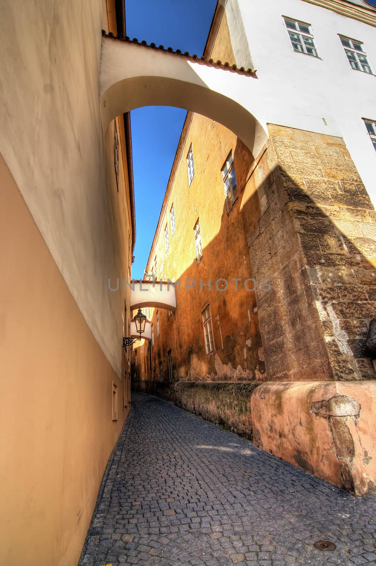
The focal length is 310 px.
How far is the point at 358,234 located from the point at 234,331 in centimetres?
340

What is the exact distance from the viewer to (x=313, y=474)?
3422 mm

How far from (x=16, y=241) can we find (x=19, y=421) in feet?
2.23

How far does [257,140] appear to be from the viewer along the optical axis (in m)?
5.82

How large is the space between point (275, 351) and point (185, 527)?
118 inches

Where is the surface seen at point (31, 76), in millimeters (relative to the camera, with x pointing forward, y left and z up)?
(1502, 761, 1003)

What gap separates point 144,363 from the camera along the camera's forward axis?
80.9ft

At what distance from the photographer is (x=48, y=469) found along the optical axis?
150 cm

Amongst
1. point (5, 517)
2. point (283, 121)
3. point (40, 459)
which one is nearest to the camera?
point (5, 517)

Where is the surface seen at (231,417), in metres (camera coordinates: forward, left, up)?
(6.08, -0.86, -2.65)

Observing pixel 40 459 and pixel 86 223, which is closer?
pixel 40 459

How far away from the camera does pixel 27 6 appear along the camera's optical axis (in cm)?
146

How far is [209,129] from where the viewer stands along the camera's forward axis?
9.39m

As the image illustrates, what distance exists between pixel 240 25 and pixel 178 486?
8.88 metres

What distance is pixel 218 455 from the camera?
4527 mm

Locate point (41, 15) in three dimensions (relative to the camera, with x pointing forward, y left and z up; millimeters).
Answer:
(1675, 797, 1450)

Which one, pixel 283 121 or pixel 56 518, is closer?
pixel 56 518

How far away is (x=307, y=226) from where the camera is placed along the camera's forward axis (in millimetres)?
4551

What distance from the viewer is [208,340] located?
9344mm

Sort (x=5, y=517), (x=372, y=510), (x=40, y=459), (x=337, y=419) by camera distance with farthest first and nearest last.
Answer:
(x=337, y=419) → (x=372, y=510) → (x=40, y=459) → (x=5, y=517)

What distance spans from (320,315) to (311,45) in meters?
7.31

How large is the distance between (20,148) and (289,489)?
3.68 m
